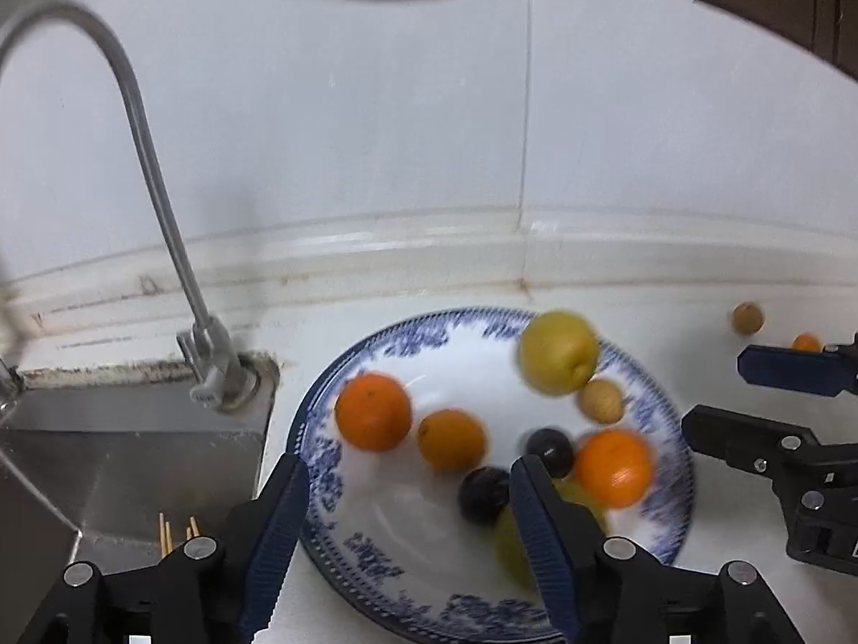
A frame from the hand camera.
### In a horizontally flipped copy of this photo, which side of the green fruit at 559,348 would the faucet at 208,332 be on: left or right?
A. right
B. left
A. right

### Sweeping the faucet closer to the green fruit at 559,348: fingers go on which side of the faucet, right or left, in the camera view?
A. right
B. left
B. left

